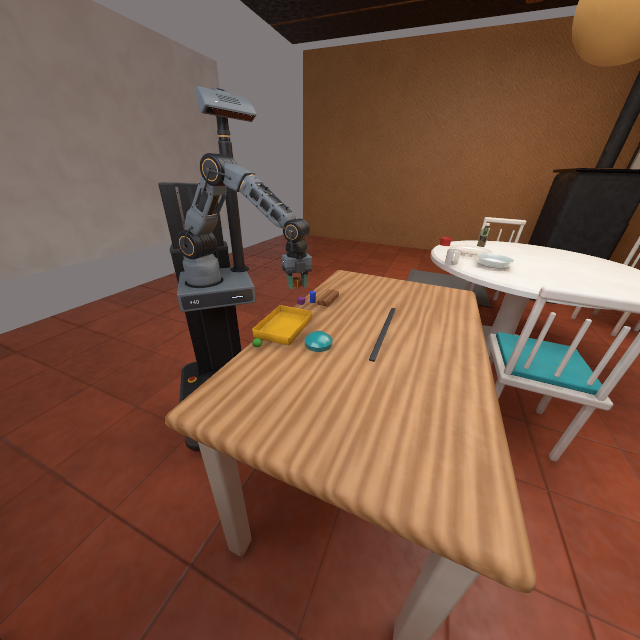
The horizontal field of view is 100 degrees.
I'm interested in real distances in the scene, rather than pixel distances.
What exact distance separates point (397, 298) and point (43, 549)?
1789mm

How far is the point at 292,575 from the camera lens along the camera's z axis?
1001 mm

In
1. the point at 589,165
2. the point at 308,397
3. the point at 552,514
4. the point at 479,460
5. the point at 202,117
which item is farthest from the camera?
the point at 202,117

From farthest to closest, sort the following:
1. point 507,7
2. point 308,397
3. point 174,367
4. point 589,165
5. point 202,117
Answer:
point 202,117 > point 589,165 > point 507,7 > point 174,367 > point 308,397

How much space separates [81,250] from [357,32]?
5384mm

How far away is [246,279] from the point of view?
4.000ft

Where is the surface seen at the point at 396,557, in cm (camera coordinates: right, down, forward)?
(30.1, 93.3, 105.8)

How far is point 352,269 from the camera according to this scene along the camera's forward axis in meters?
4.178

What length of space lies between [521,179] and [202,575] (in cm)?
602.4

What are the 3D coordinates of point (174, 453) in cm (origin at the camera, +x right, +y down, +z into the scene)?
(-76.3, 70.0, 141.2)

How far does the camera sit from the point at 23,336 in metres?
2.309

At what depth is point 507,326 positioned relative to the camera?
87.93 inches

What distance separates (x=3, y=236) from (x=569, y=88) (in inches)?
304.23

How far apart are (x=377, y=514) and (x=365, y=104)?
238.29 inches

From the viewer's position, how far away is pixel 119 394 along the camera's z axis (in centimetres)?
176.2

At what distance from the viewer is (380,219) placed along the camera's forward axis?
5538 millimetres

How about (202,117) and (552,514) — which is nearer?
(552,514)

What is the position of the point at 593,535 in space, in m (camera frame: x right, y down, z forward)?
(1.163, 0.916, 1.144)

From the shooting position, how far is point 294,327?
1.045m

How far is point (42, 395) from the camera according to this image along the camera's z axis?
1734 millimetres

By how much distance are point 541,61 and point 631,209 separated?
8.412ft

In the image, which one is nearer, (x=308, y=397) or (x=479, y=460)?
(x=479, y=460)

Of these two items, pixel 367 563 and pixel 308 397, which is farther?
pixel 367 563
